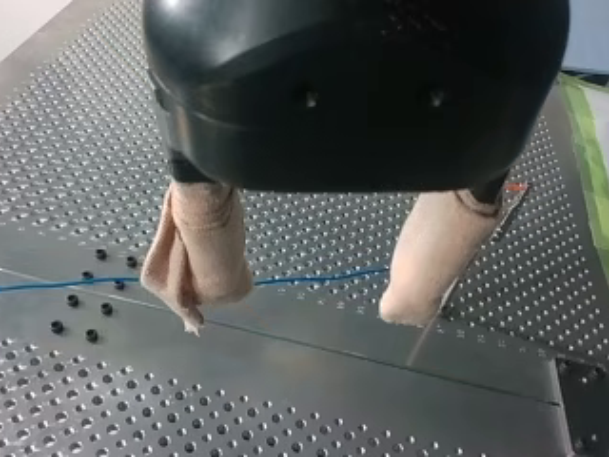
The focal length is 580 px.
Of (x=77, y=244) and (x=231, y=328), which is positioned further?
(x=77, y=244)

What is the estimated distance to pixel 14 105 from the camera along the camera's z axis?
0.70 metres

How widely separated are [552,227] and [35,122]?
0.63 meters

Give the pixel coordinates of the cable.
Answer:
[23, 286]

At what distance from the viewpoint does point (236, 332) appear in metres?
0.52

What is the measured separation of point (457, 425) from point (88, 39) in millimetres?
718

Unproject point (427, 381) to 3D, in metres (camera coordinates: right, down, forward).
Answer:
(0.109, 0.137, 0.515)

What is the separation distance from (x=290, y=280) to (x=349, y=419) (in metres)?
0.15

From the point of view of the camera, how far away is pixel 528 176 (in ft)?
2.59

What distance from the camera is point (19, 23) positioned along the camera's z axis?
5.368 feet

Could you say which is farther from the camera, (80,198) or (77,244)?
(80,198)

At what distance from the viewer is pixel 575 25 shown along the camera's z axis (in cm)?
111.4

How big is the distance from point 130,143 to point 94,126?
5.2cm

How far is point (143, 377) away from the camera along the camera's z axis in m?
0.47

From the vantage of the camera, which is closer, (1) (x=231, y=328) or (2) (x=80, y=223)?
(1) (x=231, y=328)

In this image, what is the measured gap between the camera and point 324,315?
1.801 ft

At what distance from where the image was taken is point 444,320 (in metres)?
0.57

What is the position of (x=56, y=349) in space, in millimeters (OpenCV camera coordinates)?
(-205, 100, 471)
